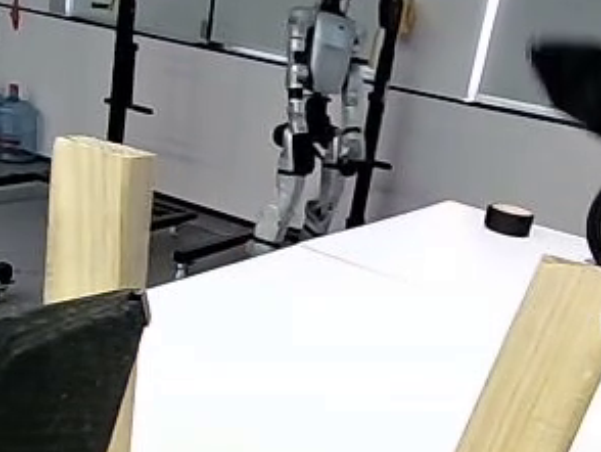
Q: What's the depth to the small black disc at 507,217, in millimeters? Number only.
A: 1073
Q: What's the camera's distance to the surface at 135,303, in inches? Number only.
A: 3.9
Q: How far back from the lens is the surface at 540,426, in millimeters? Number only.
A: 154
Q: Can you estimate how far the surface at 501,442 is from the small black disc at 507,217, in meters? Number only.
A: 0.970
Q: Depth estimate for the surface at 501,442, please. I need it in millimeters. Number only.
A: 160
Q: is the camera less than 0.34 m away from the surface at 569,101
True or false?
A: True.
